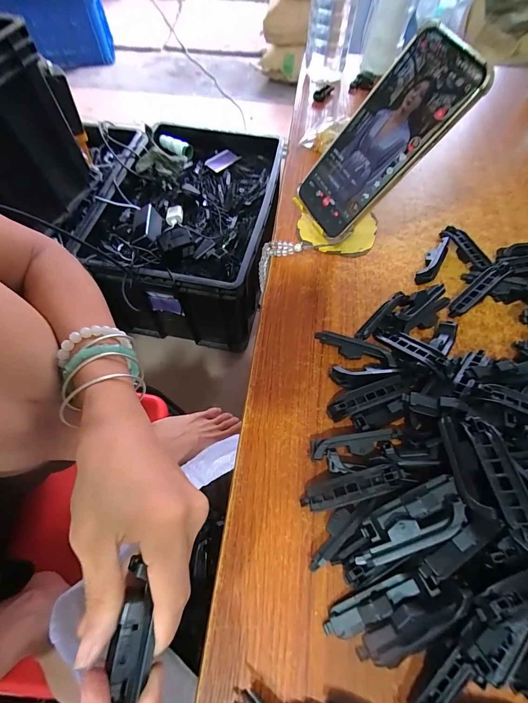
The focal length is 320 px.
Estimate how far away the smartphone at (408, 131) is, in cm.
29.8
